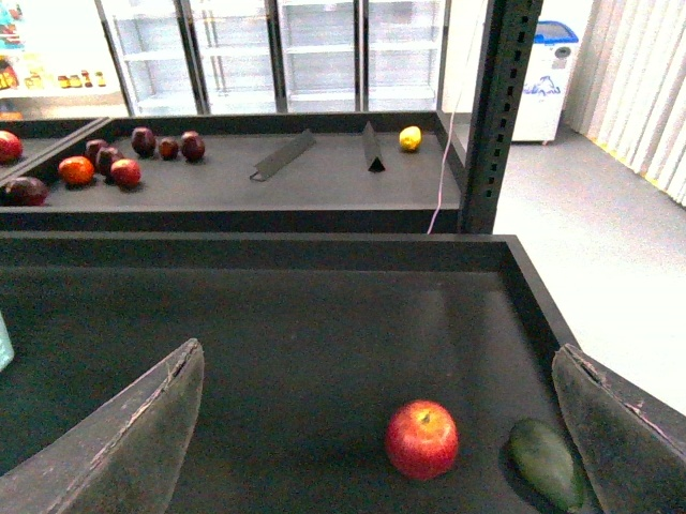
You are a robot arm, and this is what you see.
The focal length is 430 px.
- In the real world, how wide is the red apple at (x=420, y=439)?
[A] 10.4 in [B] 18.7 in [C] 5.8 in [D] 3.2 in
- [D]
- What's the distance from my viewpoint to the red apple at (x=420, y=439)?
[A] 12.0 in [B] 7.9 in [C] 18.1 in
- [C]
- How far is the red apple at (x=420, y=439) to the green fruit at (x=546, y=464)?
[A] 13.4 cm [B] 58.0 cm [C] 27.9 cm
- [A]
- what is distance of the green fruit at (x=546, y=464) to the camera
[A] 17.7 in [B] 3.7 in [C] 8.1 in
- [A]
